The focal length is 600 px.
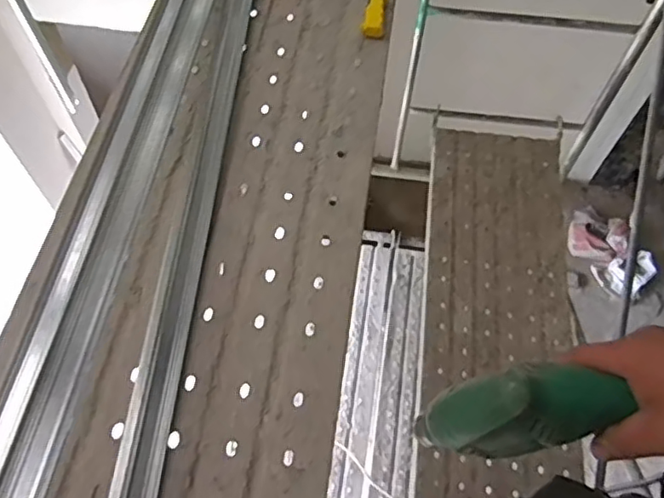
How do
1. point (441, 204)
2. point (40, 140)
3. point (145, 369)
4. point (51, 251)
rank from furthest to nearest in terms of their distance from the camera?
point (40, 140), point (441, 204), point (51, 251), point (145, 369)

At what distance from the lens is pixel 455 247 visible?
1.658 m

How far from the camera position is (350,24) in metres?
0.946

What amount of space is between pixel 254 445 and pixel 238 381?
0.069m

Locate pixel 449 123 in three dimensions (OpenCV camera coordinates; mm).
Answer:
(376, -400, 1855)

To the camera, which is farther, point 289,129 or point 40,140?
point 40,140

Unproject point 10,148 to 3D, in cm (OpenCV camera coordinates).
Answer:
(-129.7, -41.1, 240.8)

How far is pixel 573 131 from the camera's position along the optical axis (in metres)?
1.851

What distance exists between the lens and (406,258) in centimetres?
252.0

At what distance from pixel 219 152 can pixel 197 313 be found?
0.748 feet

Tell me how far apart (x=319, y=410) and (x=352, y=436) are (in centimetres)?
162.8

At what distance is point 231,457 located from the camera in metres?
0.632

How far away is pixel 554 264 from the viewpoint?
1640mm

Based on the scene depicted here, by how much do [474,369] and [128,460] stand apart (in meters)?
1.065

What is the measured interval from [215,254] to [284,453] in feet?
0.808

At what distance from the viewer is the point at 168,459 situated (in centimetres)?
63.0

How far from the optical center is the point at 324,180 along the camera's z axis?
79.9cm

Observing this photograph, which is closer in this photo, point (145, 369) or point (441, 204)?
point (145, 369)

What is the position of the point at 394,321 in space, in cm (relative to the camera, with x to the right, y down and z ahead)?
(25.4, 28.5, 242.6)

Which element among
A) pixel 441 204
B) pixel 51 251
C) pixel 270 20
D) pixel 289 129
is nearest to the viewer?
pixel 51 251

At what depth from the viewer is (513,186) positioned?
1744mm

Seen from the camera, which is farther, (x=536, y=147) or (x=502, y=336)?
(x=536, y=147)

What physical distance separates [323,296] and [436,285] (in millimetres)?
911
